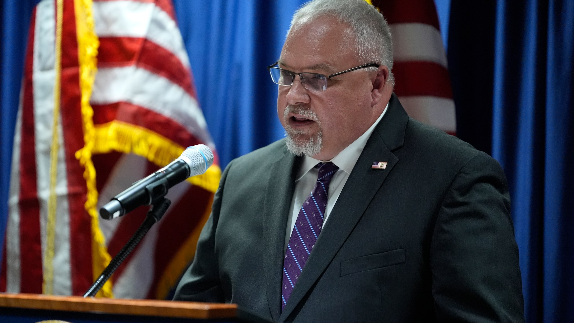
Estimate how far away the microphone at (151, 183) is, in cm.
369.0
